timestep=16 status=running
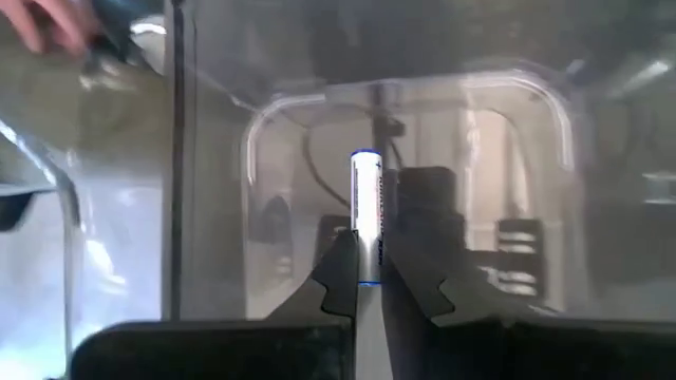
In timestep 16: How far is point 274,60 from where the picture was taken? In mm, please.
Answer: Around 173 mm.
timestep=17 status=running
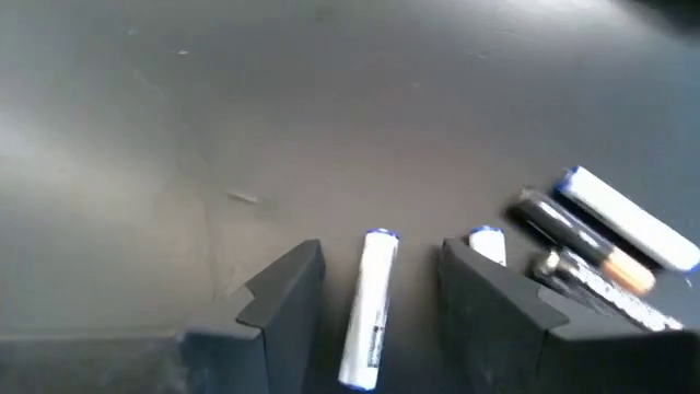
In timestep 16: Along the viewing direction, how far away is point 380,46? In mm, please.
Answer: Around 160 mm.
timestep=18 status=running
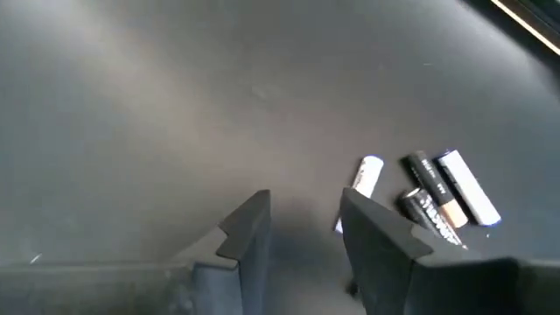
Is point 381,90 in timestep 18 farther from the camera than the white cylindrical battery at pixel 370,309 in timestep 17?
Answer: Yes.
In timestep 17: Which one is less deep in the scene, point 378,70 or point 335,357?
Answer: Point 335,357.
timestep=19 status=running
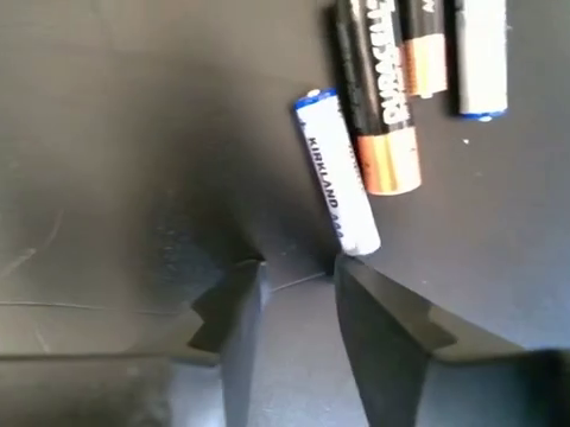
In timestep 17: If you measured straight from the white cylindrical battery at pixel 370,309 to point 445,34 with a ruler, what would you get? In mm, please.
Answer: Around 116 mm.
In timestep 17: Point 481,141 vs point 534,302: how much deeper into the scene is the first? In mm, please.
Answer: Around 67 mm.
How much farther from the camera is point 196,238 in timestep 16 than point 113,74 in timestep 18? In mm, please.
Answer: 26 mm.
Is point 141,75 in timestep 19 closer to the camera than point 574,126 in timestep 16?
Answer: Yes.
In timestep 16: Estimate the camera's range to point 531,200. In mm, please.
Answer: Around 145 mm.
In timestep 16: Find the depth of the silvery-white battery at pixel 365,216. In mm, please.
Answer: Around 103 mm.
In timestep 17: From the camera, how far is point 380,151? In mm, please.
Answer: Around 131 mm.
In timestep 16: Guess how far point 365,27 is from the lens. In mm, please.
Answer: Around 161 mm.
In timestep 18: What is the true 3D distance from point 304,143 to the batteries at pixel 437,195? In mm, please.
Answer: Around 76 mm.
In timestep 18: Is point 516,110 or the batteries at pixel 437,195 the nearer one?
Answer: The batteries at pixel 437,195.
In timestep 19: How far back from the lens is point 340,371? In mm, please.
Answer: Around 131 mm.
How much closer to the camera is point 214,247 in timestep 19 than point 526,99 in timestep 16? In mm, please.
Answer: 34 mm.
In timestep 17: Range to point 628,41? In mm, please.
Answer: Around 151 mm.
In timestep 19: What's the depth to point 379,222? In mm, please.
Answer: Around 119 mm.
